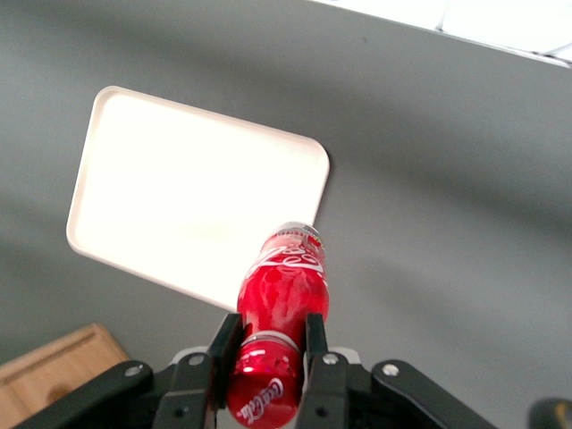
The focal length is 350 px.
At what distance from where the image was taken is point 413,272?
46.8 cm

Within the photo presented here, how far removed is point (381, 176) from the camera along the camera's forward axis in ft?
1.543

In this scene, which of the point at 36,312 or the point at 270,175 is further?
the point at 36,312

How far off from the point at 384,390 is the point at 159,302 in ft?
1.630

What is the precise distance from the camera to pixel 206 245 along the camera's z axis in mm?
512

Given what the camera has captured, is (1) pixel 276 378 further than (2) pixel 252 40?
No

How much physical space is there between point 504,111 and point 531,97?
3.5cm

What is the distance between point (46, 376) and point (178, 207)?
0.277m

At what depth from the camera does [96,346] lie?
20.30 inches

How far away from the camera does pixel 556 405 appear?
0.446m

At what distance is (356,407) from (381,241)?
0.392 meters

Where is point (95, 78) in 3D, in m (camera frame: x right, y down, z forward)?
(-0.304, -0.214, 0.533)

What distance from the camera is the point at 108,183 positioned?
53.4 cm

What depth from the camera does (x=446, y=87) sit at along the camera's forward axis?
454mm

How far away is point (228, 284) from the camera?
50.9 cm

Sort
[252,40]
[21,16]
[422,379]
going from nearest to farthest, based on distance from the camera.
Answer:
[422,379], [252,40], [21,16]

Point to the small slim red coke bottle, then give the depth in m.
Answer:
(283, 299), 0.150 m

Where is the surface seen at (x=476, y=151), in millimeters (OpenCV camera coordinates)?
(246, -84, 450)
